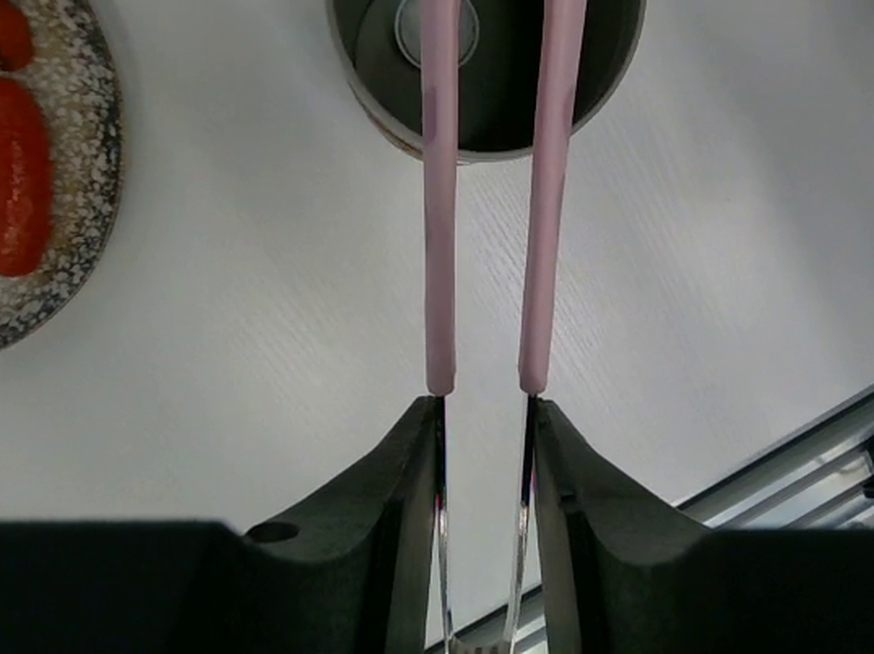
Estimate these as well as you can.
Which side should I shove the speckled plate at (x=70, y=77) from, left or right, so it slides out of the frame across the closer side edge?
right
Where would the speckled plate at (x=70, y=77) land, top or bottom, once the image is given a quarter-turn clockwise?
top
